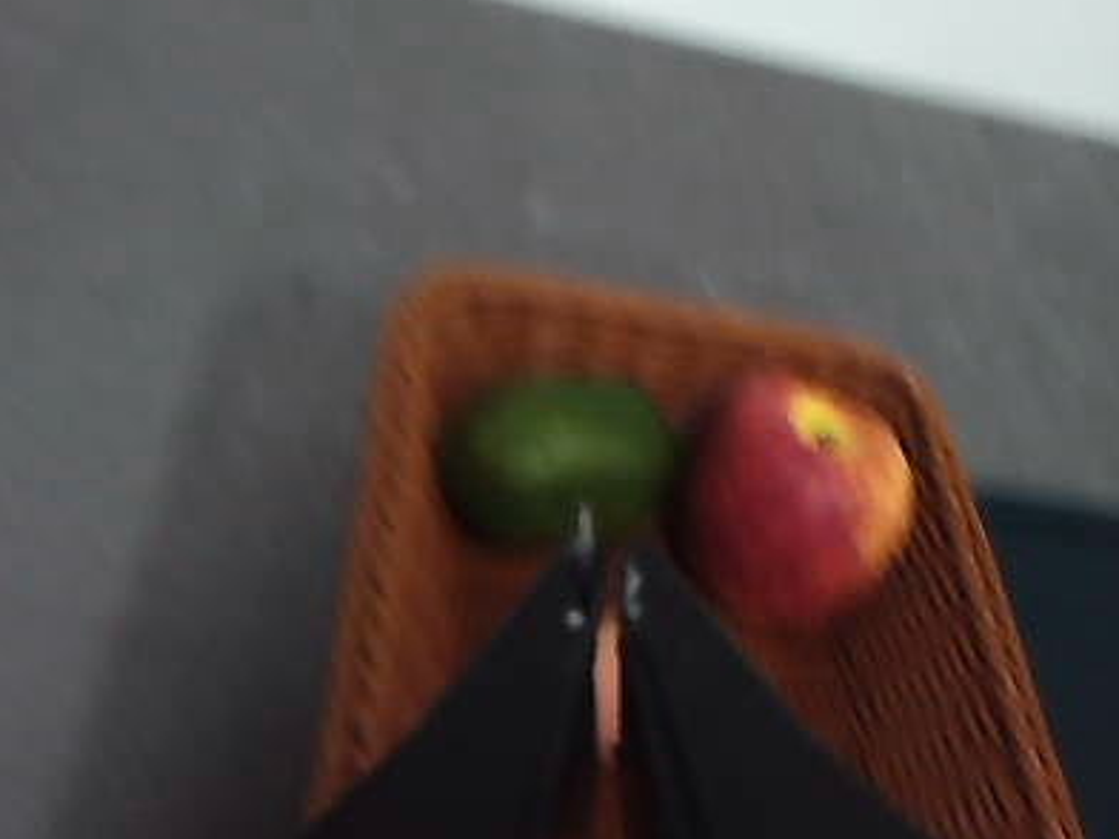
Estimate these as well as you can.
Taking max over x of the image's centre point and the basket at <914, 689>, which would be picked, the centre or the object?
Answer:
The object.
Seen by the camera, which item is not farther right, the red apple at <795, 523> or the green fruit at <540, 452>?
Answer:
The green fruit.
